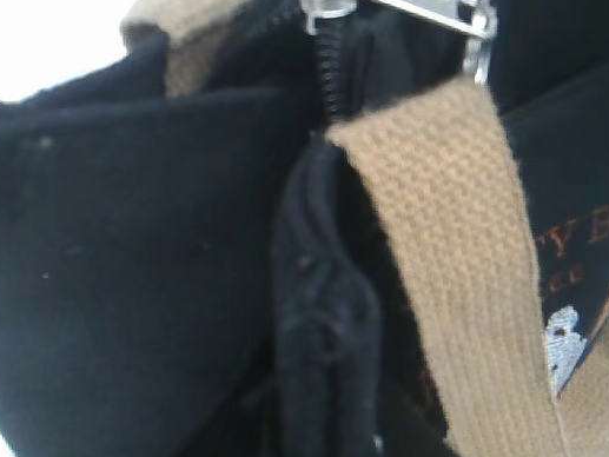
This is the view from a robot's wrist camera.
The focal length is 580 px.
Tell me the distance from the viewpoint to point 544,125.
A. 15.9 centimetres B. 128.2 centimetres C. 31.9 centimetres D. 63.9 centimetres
A
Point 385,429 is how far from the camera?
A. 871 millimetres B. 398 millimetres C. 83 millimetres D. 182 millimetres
C
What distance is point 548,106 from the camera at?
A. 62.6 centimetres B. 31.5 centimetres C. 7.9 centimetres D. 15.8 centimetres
D
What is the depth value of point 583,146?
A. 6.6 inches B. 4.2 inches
A
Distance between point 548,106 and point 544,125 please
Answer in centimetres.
0.5 centimetres
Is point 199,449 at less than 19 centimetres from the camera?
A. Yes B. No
A
